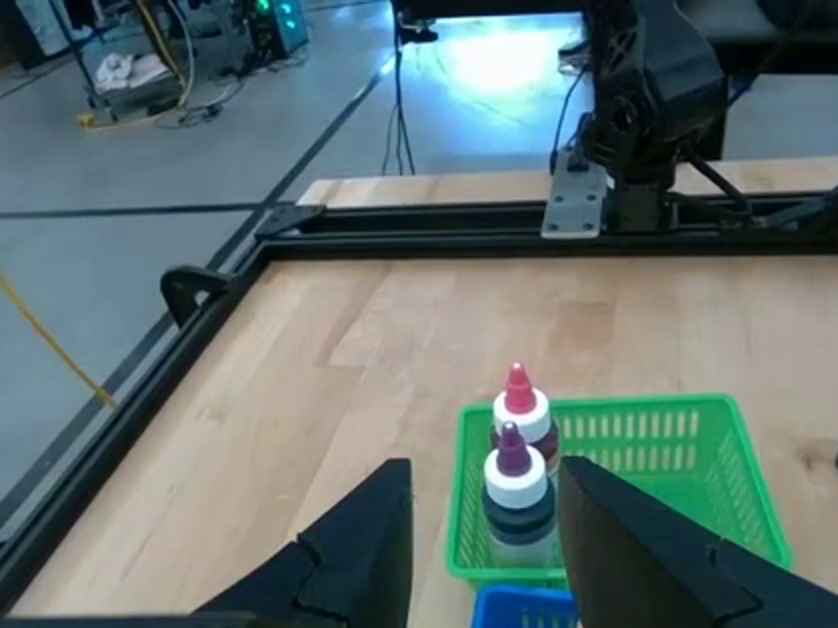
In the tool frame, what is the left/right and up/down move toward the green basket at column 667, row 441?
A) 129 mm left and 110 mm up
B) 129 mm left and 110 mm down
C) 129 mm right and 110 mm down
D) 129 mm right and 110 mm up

C) 129 mm right and 110 mm down

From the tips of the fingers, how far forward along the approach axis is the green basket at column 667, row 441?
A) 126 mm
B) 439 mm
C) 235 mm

C) 235 mm

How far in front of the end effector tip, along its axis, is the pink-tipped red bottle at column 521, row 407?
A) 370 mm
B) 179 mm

B) 179 mm

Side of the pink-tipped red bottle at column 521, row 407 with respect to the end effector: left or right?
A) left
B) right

B) right

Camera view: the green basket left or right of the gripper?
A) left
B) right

B) right

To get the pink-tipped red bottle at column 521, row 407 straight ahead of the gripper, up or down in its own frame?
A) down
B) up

A) down

